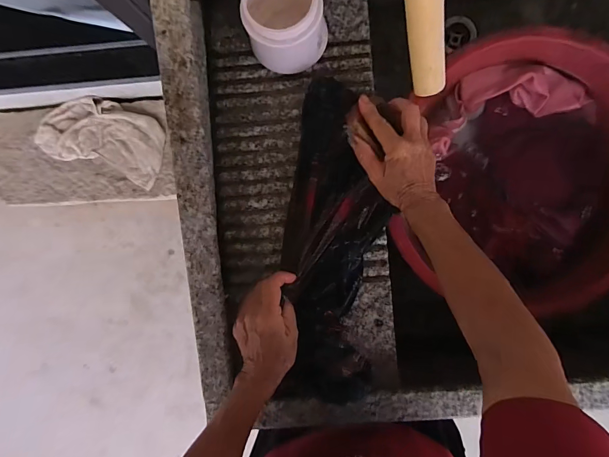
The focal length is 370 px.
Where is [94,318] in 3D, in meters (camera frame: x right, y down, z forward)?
(-0.753, 0.329, 1.394)

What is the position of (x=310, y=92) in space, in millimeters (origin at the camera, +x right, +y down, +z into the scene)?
(10, -171, 487)

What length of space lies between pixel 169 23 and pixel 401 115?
0.905 ft

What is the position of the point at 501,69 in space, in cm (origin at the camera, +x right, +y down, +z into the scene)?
(28.0, -22.3, 52.4)

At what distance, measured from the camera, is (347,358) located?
426 mm

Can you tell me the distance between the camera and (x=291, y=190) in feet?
1.637

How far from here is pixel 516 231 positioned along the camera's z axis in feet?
1.759

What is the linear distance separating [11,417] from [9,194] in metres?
0.868

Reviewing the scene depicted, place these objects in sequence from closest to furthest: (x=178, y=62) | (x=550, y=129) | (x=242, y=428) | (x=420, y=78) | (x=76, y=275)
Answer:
(x=420, y=78) → (x=242, y=428) → (x=178, y=62) → (x=550, y=129) → (x=76, y=275)

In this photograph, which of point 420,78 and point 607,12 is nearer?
point 420,78

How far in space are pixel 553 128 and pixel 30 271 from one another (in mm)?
1644

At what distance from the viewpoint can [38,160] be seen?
1.150m

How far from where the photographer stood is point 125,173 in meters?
1.124

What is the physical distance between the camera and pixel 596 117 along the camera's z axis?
512mm

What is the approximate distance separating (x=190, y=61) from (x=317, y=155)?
0.178 metres

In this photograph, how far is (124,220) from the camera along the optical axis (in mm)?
1287

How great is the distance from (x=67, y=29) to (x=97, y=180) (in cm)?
37.8

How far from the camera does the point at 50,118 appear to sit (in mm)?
1108

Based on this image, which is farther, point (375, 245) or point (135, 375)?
point (135, 375)

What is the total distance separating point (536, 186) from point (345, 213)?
0.295m

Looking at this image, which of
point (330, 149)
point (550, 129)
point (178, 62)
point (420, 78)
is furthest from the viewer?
point (550, 129)

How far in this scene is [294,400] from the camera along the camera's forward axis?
450 mm

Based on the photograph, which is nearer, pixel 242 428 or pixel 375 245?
pixel 242 428
